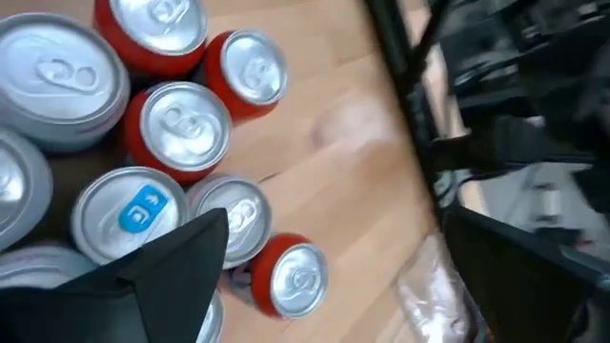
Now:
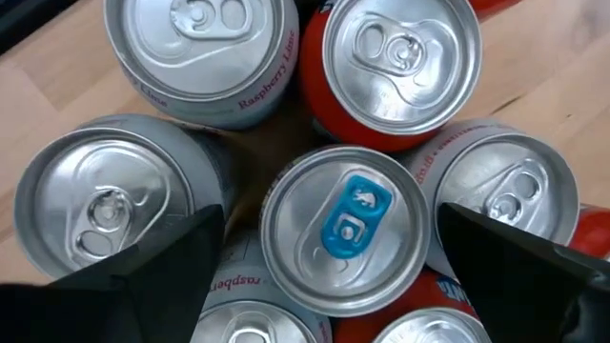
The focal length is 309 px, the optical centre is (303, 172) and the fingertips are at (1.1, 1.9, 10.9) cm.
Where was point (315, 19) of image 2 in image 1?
[139, 96]
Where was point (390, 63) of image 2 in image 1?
[181, 130]
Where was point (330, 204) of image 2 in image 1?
[128, 199]
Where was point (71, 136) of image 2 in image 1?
out of view
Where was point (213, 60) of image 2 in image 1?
[62, 99]
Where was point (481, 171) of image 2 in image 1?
[226, 197]
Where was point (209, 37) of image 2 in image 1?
[63, 85]
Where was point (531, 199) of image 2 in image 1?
[250, 217]
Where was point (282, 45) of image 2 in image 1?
[116, 104]
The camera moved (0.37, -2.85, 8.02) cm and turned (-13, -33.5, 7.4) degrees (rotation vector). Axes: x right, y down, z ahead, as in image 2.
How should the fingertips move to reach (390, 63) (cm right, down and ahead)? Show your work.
Match in image 1: (181, 130)
Lens distortion: small
Corrected for the turn = (181, 130) rotated by (13, 33.5, -7.4) degrees = (358, 62)
Parallax in x = 358 − 390 = -32 px
Pixels from centre = 358 − 303 = 55 px
Depth = (focal length × move right − pixels from centre × move ahead) / parallax = (309 × 0.37 − 55 × 8.02) / (-32) = (114.33 − 441.1) / (-32) = -326.77 / (-32) = 10.2 cm
Right of the camera = (x − centre x) × depth / focal length = (390 − 303) × 10.2 / 309 = 2.9 cm
Down from the camera = (y − centre y) × depth / focal length = (63 − 172) × 10.2 / 309 = -3.6 cm
Offset = (right, down, depth) − fingertips = (2.9, -3.6, 10.2) − (1.1, 1.9, 10.9) = (1.8, -5.5, -0.7) cm
Between the fingers? no
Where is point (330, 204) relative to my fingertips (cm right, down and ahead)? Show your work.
Match in image 1: (128, 199)
Lens distortion: small
Corrected for the turn = (128, 199) rotated by (13, 33.5, -7.4) degrees = (324, 136)
Parallax in y = 136 − 204 = -68 px
Pixels from centre = 136 − 172 = -36 px
Depth = (focal length × move down − pixels from centre × move ahead) / parallax = (309 × (-2.85) − (-36) × 8.02) / (-68) = (-880.65 − (-288.72)) / (-68) = -591.93 / (-68) = 8.7 cm
Right of the camera = (x − centre x) × depth / focal length = (330 − 303) × 8.7 / 309 = 0.8 cm
Down from the camera = (y − centre y) × depth / focal length = (204 − 172) × 8.7 / 309 = 0.9 cm
Offset = (right, down, depth) − fingertips = (0.8, 0.9, 8.7) − (1.1, 1.9, 10.9) = (-0.3, -1.0, -2.2) cm
Between the fingers? maybe
